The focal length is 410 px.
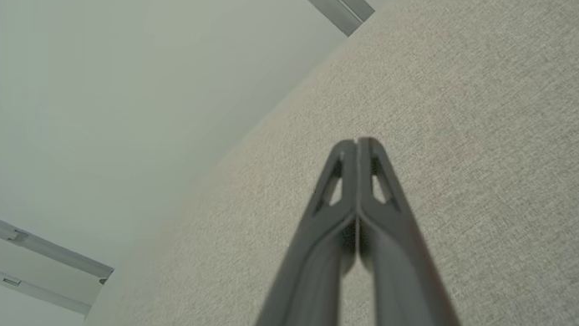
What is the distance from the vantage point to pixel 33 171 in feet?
2.989

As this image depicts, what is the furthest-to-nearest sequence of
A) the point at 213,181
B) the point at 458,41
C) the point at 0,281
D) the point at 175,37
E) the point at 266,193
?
the point at 0,281
the point at 175,37
the point at 213,181
the point at 266,193
the point at 458,41

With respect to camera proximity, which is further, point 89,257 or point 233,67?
point 89,257

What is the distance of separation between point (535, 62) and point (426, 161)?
0.279ft

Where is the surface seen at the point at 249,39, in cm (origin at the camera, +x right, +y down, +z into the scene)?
(-6.9, -21.2, 69.8)

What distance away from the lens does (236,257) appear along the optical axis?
36.5 cm

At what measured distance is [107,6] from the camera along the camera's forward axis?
26.17 inches

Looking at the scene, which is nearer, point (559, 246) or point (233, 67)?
point (559, 246)

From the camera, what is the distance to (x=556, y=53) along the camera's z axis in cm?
20.5

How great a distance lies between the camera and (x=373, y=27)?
409 millimetres

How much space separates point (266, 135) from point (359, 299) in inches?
10.59

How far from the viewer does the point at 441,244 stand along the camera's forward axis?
20.8cm

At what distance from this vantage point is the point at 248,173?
444 mm

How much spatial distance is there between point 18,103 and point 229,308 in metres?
0.684

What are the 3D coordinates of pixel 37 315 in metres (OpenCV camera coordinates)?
(-0.593, 0.357, 1.068)

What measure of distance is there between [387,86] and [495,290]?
0.183 metres

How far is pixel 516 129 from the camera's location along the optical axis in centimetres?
20.3

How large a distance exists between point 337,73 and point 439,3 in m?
0.123

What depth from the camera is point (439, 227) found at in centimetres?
21.3

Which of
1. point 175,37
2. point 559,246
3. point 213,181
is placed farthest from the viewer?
point 175,37

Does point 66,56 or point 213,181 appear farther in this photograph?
point 66,56

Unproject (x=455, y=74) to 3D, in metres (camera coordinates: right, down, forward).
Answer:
(0.111, -0.058, 0.258)

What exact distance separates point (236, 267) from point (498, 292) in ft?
0.735
